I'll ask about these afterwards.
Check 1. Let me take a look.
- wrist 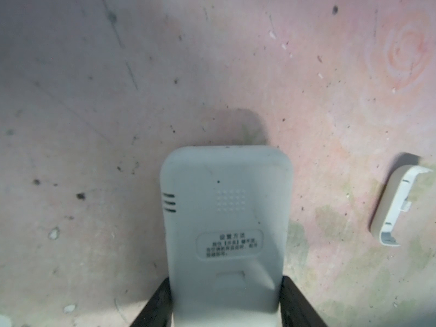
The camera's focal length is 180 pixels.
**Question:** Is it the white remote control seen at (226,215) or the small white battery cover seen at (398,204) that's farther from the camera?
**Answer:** the small white battery cover

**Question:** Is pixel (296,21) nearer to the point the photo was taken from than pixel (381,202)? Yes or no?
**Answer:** yes

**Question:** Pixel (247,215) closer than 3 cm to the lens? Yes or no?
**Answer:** no

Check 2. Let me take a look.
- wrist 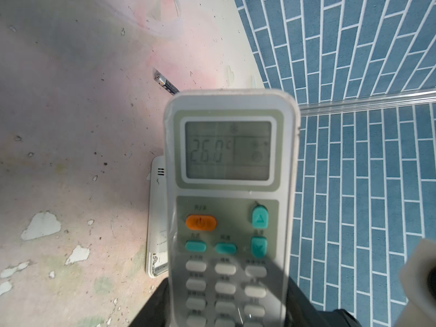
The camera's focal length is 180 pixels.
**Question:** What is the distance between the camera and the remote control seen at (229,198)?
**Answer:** 6.7 cm

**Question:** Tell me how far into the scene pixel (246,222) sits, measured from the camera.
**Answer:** 6.7 cm

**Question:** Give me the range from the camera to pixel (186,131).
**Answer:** 6.7 cm

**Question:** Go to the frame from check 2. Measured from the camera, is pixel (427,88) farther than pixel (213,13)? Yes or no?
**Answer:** yes

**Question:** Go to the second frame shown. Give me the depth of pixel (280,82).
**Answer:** 66.5 cm

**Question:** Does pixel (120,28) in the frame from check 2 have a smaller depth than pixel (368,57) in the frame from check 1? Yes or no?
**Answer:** no

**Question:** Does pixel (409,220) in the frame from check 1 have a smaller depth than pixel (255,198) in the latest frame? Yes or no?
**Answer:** no

